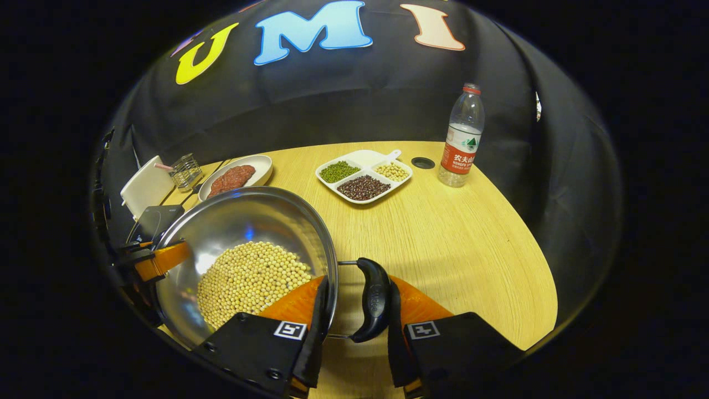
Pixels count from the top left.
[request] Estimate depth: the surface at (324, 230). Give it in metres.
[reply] ~0.150 metres.
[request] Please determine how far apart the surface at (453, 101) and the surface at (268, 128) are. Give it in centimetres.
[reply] ~60.2 centimetres.
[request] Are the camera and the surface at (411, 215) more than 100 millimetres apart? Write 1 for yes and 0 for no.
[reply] 1
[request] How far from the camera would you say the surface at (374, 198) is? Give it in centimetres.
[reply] ~27.1 centimetres.
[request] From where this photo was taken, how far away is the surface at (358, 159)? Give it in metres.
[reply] ~0.380 metres.
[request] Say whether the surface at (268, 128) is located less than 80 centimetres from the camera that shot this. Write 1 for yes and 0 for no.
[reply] 1
